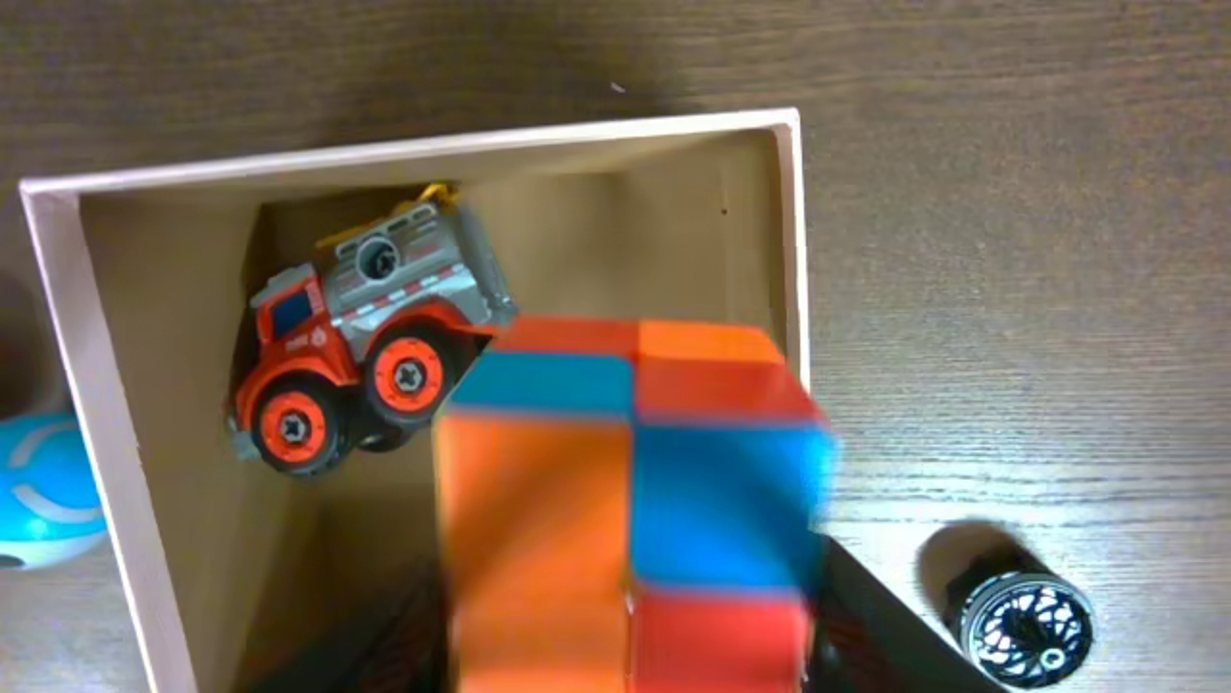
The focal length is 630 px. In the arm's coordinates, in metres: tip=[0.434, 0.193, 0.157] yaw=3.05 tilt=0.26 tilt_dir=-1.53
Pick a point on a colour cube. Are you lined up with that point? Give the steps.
Colour cube: pixel (639, 445)
Going straight down, the gripper lands at: (608, 573)
Error right in the image ≈ 0.005 m
Error up in the image ≈ 0.028 m
Image right, in the arm's axes = (cos(yaw), sin(yaw)) = (cos(3.05), sin(3.05)) = (-0.996, 0.091)
Image up, in the arm's axes = (-sin(yaw), cos(yaw)) = (-0.091, -0.996)
Move = error right * image right + error up * image up = 0.005 * (-0.996, 0.091) + 0.028 * (-0.091, -0.996) = (-0.008, -0.027) m
Goal = tip + move = (0.434, 0.193) + (-0.008, -0.027) = (0.426, 0.166) m
Length of the move = sqrt((-0.008)^2 + (-0.027)^2) = 0.028 m
Lined up (within 0.02 m)? 0.028 >= 0.02, so no
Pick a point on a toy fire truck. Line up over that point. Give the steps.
Toy fire truck: pixel (374, 330)
Going straight down, the gripper lands at: (608, 573)
Error right in the image ≈ -0.080 m
Error up in the image ≈ 0.022 m
Image right, in the arm's axes = (cos(yaw), sin(yaw)) = (cos(3.05), sin(3.05)) = (-0.996, 0.091)
Image up, in the arm's axes = (-sin(yaw), cos(yaw)) = (-0.091, -0.996)
Move = error right * image right + error up * image up = -0.080 * (-0.996, 0.091) + 0.022 * (-0.091, -0.996) = (0.078, -0.029) m
Goal = tip + move = (0.434, 0.193) + (0.078, -0.029) = (0.512, 0.164) m
Length of the move = sqrt(0.078^2 + (-0.029)^2) = 0.083 m
Lined up already (within 0.02 m)? 0.083 >= 0.02, so no
